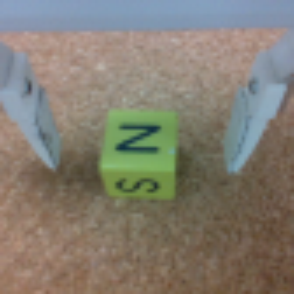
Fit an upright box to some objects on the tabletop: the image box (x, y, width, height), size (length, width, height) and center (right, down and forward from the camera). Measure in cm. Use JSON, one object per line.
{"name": "yellow-green letter cube", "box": [98, 108, 80, 92], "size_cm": [3.5, 3.4, 3.4], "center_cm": [-0.3, 0.5, 18.7]}

